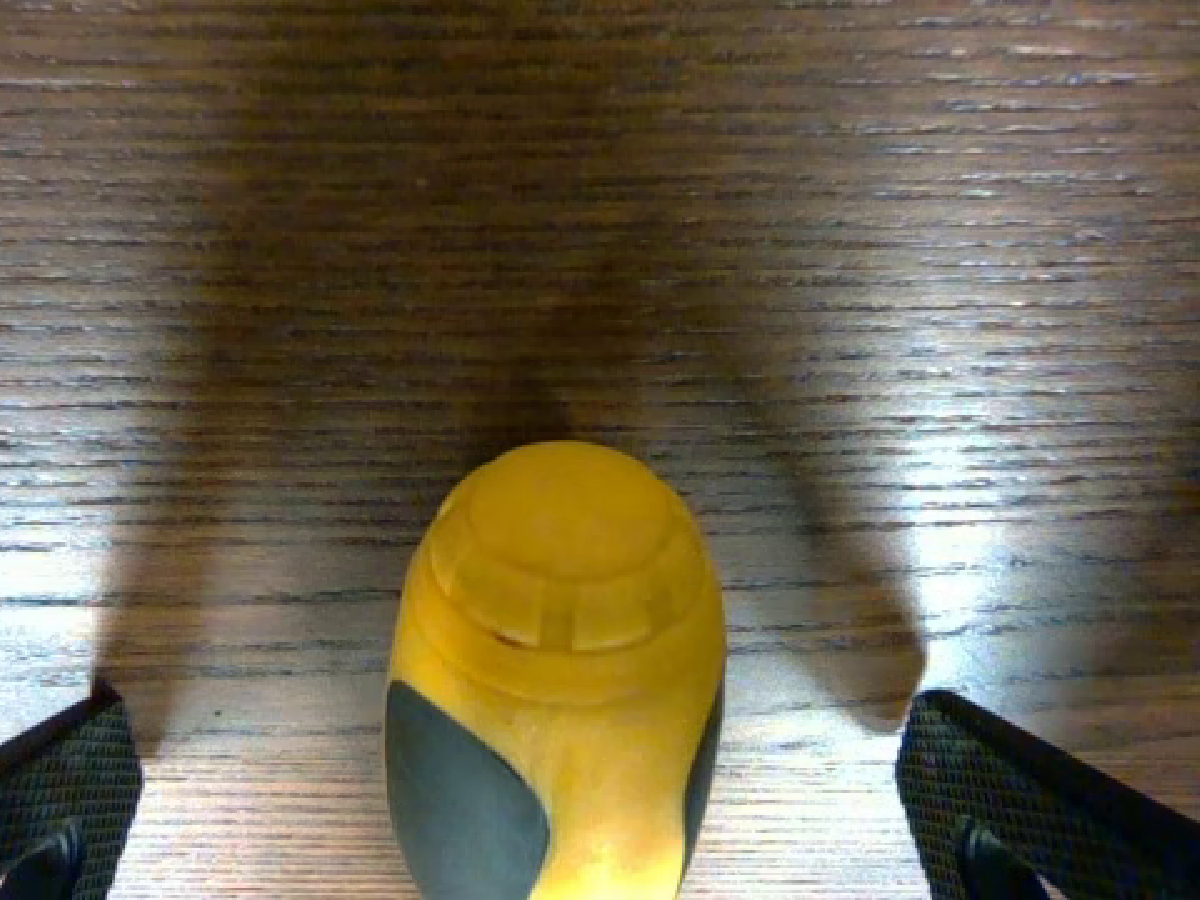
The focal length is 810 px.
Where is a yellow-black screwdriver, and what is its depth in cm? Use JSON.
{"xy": [553, 721], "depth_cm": 5.7}
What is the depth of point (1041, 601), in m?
0.090
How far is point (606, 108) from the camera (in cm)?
6.4
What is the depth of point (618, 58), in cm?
6.2
